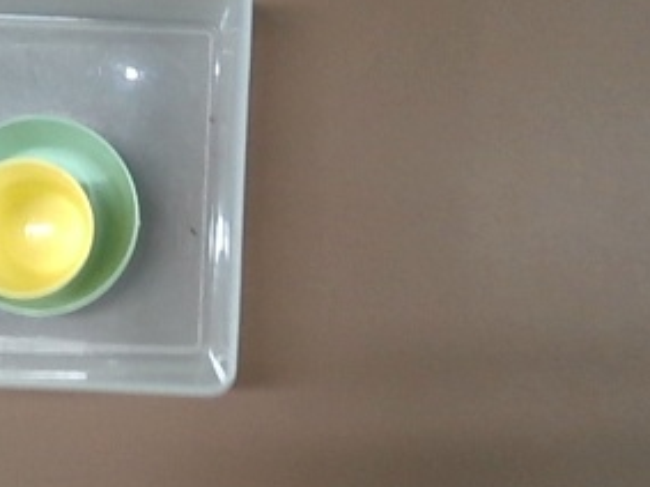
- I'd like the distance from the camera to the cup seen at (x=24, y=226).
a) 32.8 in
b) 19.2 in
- b) 19.2 in
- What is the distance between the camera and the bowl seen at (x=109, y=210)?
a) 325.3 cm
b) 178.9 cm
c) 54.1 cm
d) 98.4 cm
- c) 54.1 cm
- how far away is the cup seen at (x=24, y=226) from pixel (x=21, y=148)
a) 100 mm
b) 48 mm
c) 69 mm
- c) 69 mm
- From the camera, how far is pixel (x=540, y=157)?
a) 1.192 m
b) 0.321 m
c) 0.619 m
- c) 0.619 m
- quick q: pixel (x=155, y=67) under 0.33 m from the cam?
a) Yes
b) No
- b) No
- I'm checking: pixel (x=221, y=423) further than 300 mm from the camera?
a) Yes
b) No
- a) Yes
